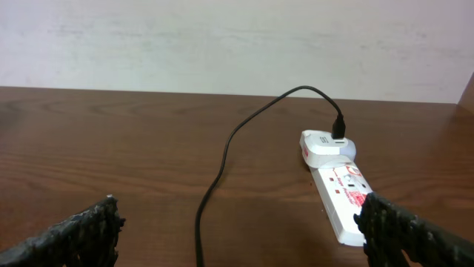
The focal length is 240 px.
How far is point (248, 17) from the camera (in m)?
0.524
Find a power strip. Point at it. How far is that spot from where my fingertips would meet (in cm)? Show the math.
Where the fingertips would meet: pixel (234, 220), depth: about 9.5 cm
Power strip: pixel (343, 186), depth: about 30.2 cm
Forward = object depth - fingertip depth = 30.2 - 9.5 = 20.7 cm
Right of the fingertips: about 13.7 cm
Down from the fingertips: about 3.3 cm
Total distance = sqrt(forward^2 + right^2 + down^2) = sqrt(20.7^2 + 13.7^2 + 3.3^2) = 25.0 cm
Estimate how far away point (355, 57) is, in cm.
56.1
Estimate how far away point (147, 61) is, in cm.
56.7
